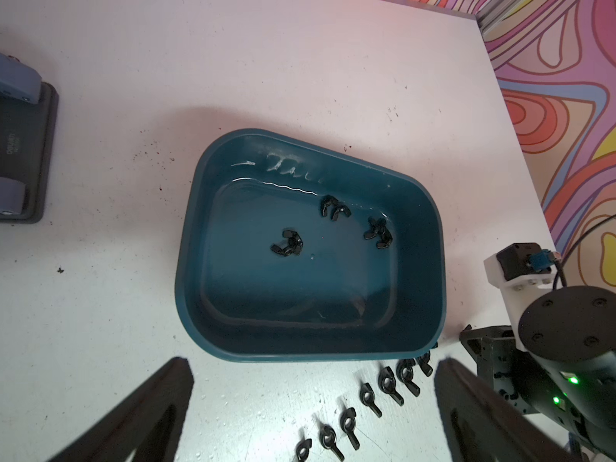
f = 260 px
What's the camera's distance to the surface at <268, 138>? 213 mm
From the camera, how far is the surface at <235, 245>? 248 mm
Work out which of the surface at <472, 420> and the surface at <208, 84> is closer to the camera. The surface at <472, 420>
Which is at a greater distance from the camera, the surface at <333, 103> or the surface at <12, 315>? The surface at <333, 103>
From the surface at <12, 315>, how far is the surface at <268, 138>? 216 mm
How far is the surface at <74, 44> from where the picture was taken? 227 mm
